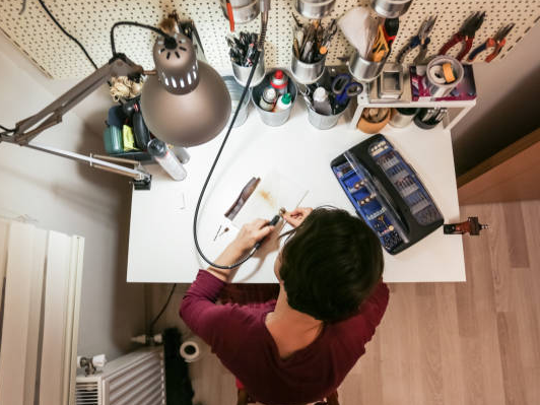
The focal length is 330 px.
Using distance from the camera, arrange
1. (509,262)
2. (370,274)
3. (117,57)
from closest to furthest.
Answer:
(117,57) → (370,274) → (509,262)

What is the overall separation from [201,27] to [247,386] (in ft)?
3.06

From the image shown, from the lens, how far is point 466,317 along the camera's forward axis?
1.68 metres

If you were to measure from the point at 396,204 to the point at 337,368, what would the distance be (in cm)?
52

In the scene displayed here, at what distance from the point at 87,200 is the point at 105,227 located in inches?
6.7

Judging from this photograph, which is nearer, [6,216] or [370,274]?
[370,274]

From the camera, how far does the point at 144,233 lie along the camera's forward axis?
44.2 inches

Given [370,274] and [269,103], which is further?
[269,103]

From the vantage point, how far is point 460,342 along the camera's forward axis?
1657 millimetres

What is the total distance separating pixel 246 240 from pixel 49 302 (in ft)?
1.83

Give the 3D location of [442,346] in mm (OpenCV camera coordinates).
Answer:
(892, 747, 1658)

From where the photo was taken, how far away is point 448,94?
0.96 metres

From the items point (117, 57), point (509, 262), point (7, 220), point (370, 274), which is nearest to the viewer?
point (117, 57)

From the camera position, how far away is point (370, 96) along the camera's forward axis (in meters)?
0.98

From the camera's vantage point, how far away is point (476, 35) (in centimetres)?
88

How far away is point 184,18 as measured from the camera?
0.85 meters

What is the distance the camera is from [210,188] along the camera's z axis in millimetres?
1131

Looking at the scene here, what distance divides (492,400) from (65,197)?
2.15 m

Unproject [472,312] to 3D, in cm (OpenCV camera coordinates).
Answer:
(107, 58, 168)

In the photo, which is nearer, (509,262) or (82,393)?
(82,393)

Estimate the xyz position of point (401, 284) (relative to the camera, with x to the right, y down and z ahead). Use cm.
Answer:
(71, 44, 172)

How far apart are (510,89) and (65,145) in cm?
162

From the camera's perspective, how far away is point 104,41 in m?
0.91
